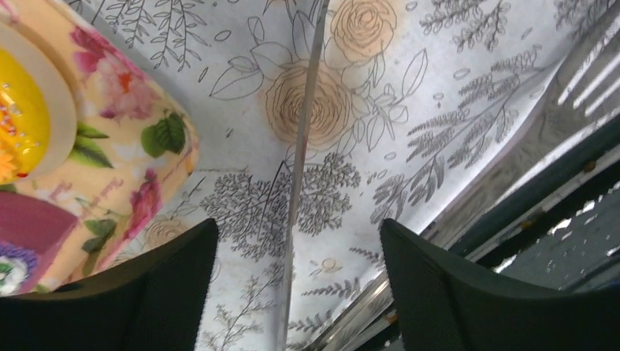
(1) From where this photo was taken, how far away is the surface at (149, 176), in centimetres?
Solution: Somewhere near 16.6 cm.
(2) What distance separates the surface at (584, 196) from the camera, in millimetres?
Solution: Close to 175 mm.
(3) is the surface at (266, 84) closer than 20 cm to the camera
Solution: yes
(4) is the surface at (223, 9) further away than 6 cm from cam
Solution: yes
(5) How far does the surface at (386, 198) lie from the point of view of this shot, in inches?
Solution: 6.9 in.
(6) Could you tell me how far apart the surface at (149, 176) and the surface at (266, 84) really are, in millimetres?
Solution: I'd say 74 mm.
